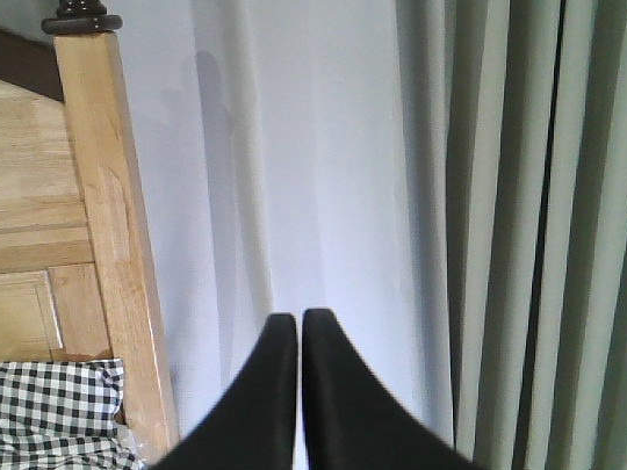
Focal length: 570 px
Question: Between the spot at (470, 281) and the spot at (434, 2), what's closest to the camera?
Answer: the spot at (434, 2)

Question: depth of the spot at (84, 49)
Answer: around 26.3 inches

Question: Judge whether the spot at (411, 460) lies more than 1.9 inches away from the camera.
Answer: yep

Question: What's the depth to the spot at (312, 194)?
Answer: around 34.8 inches

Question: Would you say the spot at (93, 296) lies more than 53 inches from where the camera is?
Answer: nope

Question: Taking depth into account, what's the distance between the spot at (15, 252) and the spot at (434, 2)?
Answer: around 27.3 inches

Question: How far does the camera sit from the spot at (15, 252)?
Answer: around 30.2 inches

